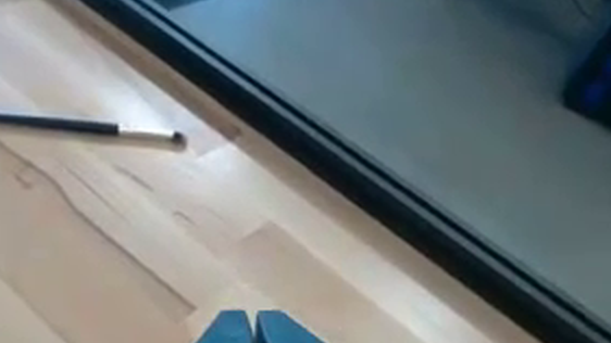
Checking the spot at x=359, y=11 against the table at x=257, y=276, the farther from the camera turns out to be the spot at x=359, y=11.
